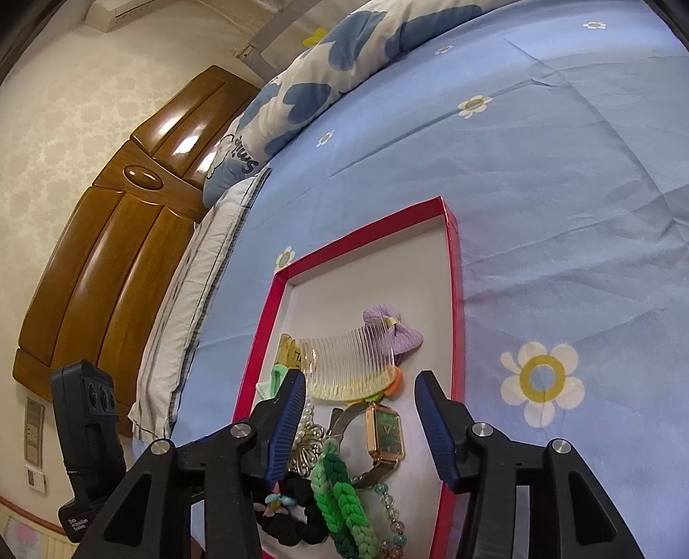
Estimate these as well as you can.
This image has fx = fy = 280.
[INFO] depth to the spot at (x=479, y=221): 19.3 cm.
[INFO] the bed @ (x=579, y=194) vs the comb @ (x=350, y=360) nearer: The bed.
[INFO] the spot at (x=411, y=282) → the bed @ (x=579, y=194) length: 14.6 cm.
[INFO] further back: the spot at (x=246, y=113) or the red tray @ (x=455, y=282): The spot at (x=246, y=113).
